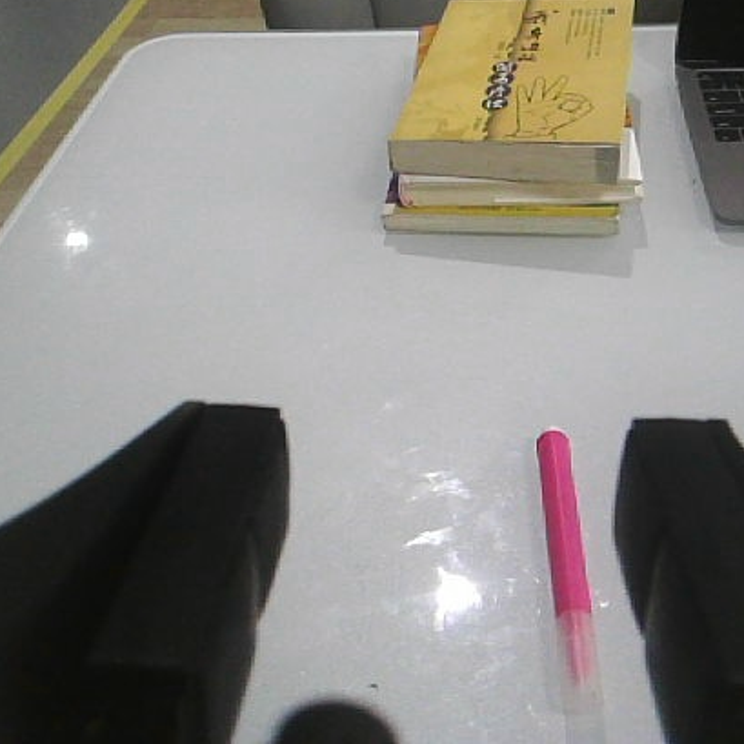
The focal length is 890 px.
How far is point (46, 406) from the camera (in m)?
0.484
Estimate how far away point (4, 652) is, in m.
0.063
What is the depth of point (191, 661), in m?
0.072
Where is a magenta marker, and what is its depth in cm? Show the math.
Position in the image: (561, 512)
Edges: (550, 429), (586, 707)
Apparent size = sqrt((586 - 550)**2 + (707 - 429)**2) = 280 px
True size ~ 12.3 cm
Distance from the camera = focal length * true size / apparent size = 890 * 12.3 / 280 = 39.1 cm
